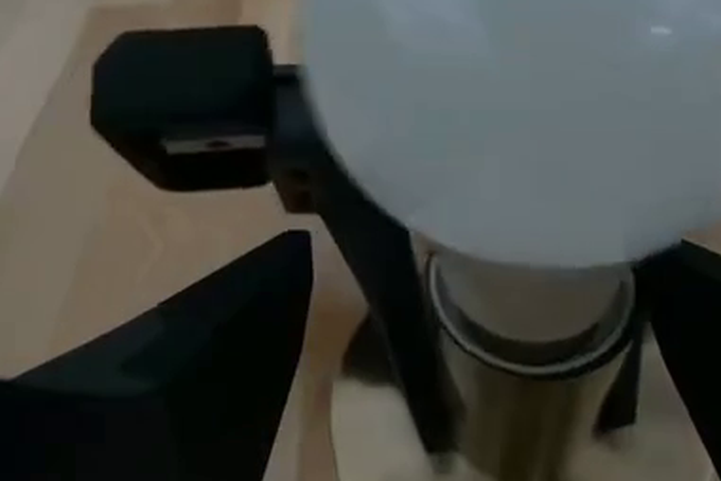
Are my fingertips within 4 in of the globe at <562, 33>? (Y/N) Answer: Y.
